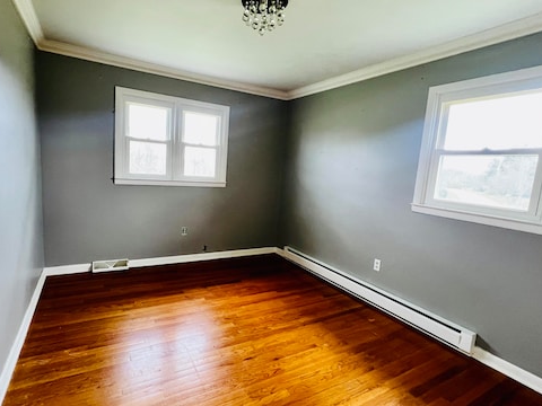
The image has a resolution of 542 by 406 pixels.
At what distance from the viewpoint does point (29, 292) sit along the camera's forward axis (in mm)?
2272

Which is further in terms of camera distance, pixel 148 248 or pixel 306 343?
pixel 148 248

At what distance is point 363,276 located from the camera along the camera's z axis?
3.28 m

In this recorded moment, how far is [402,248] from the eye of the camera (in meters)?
2.91

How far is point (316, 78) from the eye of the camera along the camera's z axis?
357 centimetres

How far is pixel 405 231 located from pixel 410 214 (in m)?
0.17

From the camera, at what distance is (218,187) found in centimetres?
396

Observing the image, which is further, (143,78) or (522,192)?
(143,78)

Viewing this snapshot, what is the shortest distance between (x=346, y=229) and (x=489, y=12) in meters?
2.21

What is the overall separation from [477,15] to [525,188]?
1.22 m

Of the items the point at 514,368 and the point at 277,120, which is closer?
the point at 514,368

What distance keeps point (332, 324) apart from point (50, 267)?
300 cm

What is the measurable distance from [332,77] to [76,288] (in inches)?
142

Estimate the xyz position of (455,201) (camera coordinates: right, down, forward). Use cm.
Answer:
(151, -1, 256)

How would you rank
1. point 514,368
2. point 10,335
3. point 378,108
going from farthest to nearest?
point 378,108
point 514,368
point 10,335

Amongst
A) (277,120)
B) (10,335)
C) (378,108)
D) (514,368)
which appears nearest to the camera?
(10,335)

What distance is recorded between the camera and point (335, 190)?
3633 mm

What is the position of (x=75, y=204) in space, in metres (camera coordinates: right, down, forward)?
(-2.16, 0.02, 3.08)

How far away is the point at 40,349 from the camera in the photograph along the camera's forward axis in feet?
6.27

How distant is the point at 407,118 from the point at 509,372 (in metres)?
2.13

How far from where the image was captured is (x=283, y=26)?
2.27m

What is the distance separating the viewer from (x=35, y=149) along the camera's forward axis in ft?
8.45

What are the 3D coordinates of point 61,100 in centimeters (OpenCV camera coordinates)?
(-217, -105, 288)
